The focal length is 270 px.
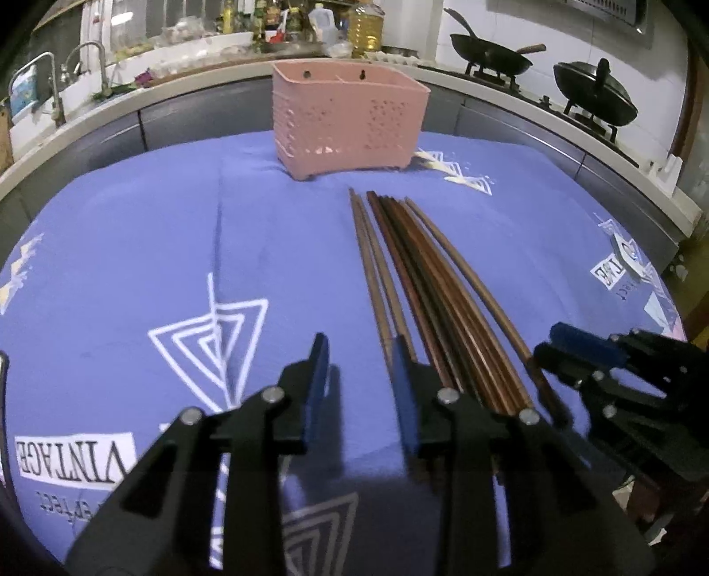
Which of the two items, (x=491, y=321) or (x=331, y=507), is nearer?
(x=331, y=507)

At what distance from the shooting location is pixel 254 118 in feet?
2.043

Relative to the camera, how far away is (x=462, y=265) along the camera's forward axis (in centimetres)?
20.6

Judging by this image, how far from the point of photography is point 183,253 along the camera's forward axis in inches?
7.10

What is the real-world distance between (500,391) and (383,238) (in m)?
0.142

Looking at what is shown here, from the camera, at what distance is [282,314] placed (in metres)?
0.160

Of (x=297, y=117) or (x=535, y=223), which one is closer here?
(x=297, y=117)

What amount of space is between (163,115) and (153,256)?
543 mm

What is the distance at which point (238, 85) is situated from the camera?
52.4 cm

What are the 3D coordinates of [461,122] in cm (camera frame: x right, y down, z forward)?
(29.7, -46.1, 66.3)

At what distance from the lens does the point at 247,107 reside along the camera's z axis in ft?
1.922

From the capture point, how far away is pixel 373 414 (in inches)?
5.11

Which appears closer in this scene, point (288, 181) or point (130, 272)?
point (130, 272)

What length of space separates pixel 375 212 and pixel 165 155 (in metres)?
0.352

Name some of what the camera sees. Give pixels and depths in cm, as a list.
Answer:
- basket (346, 119): 23.6 cm
- chopsticks (426, 283): 18.6 cm
- cloth (177, 230): 19.5 cm

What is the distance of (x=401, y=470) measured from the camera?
11.1cm

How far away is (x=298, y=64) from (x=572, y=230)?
41.1cm

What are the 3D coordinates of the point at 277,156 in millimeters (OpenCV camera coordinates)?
(-97, -147, 292)
